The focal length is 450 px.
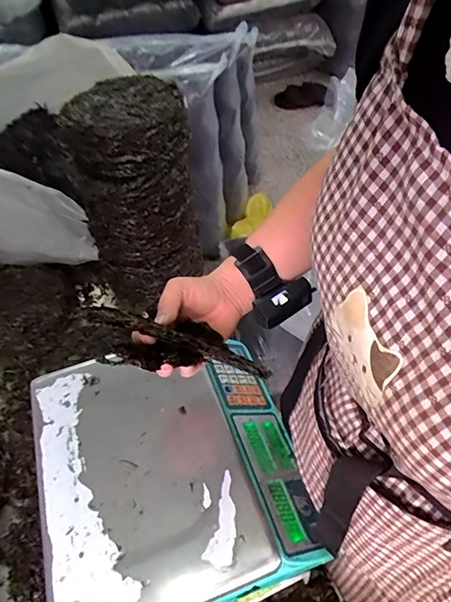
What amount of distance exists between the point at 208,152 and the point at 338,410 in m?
1.196

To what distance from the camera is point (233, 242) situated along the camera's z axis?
1.721 meters

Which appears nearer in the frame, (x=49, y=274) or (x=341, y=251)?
(x=341, y=251)

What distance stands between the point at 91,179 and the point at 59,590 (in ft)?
1.904

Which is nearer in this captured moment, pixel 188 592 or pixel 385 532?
pixel 385 532

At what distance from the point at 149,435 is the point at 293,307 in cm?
23.7

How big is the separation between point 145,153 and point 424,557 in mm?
629

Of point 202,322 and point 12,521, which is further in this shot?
point 12,521

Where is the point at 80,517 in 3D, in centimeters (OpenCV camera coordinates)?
(-15.8, 23.7, 48.8)

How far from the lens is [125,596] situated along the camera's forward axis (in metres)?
0.439

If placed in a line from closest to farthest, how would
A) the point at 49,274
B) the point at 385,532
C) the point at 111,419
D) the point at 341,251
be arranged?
1. the point at 341,251
2. the point at 385,532
3. the point at 111,419
4. the point at 49,274

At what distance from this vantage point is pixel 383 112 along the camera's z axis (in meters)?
0.254

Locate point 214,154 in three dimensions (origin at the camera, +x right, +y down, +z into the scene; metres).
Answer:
(-0.036, -0.495, 1.509)

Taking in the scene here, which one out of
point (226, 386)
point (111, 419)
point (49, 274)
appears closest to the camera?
point (111, 419)

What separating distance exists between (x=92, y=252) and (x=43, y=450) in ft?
1.733

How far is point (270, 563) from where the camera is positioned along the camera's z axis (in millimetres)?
455

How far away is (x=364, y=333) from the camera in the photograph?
27.0cm

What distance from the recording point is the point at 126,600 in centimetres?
43.7

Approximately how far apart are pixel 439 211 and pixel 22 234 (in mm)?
913

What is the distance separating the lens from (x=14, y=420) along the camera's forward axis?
779mm

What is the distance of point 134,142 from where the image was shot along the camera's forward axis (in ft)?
2.270

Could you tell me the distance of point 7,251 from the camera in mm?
1001

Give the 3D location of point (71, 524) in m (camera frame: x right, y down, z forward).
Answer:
(-0.167, 0.243, 0.484)
